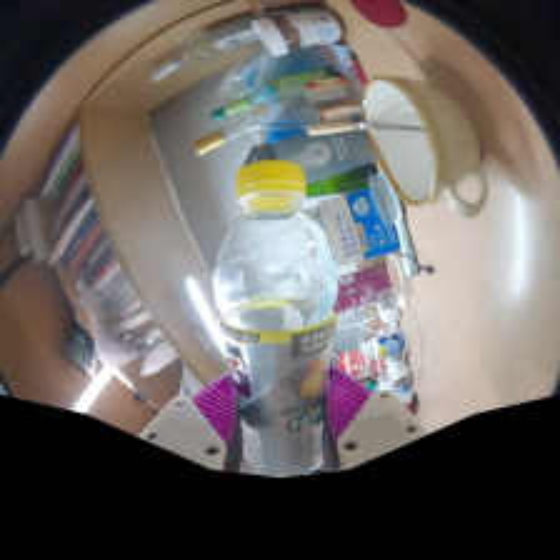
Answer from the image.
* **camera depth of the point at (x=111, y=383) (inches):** 22.3
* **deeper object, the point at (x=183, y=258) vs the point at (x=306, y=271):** point at (x=183, y=258)
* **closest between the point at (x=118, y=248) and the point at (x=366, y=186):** point at (x=118, y=248)
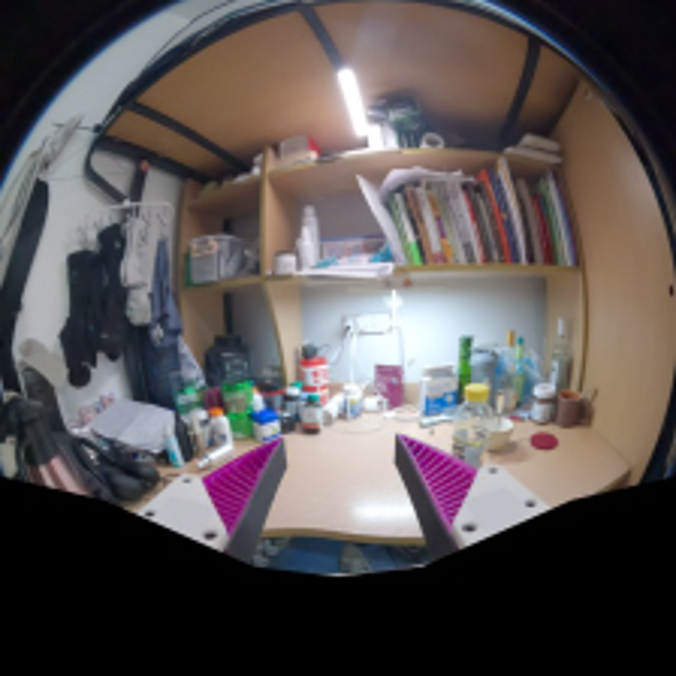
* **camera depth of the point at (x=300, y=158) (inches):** 27.8
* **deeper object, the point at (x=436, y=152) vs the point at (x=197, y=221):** point at (x=197, y=221)
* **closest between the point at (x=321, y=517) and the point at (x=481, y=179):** point at (x=321, y=517)
